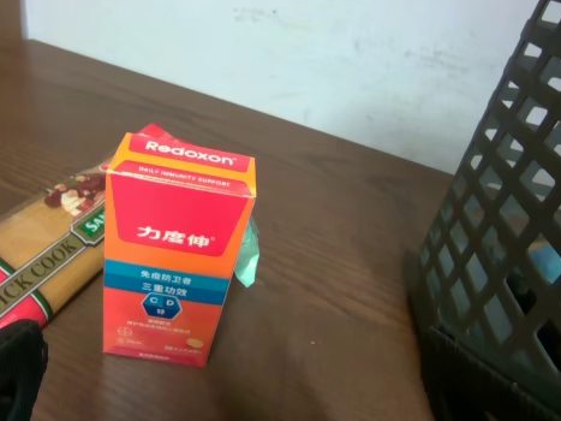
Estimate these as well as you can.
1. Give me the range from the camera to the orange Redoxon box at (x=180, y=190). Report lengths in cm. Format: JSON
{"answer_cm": 17.6}
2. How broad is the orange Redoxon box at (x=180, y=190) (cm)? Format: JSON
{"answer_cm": 6.7}
